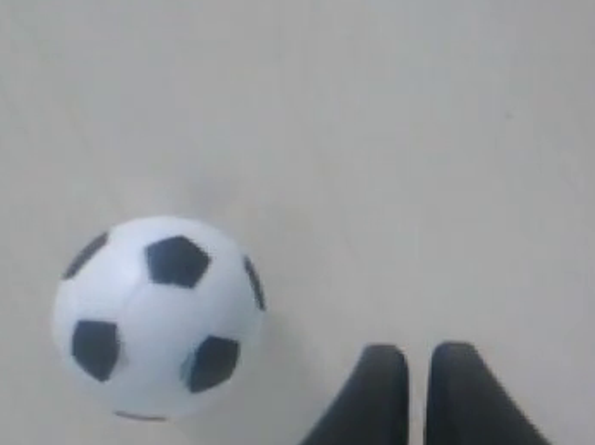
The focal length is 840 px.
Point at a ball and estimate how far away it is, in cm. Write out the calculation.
Pixel: (157, 310)
Edges: (89, 387), (230, 238)
Span in pixels = sqrt((230 - 89)^2 + (387 - 238)^2) = 205 px
Actual span ≈ 3.2 cm
Depth = focal length * actual span / span in pixels = 840 * 3.2 / 205 = 13.1 cm
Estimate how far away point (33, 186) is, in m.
0.166
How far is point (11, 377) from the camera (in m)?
0.182
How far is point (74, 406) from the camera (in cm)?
18.3
